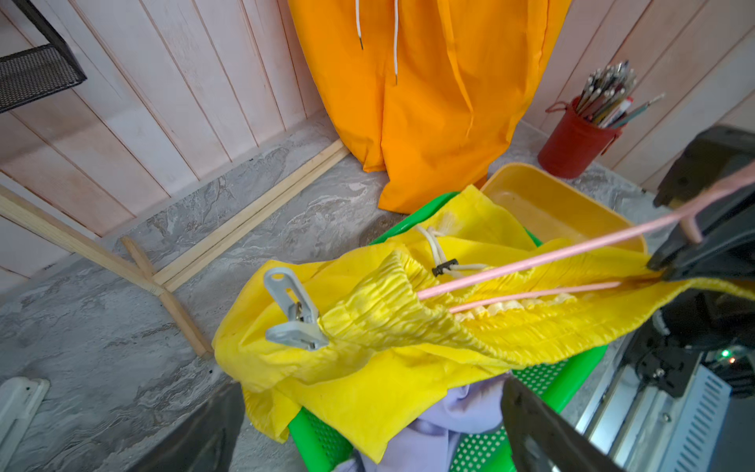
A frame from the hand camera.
**Question:** Along the line the hand is pointing, how far ahead of the fingertips does the green basket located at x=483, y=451 lie?
**Answer:** 3.5 in

**Question:** vertical offset of the green basket from the tool axis in the gripper frame?
**Answer:** 8.4 in down

**Question:** What left-right shift would put the TCP in line with the green basket?
**Answer:** 4.6 in to the right

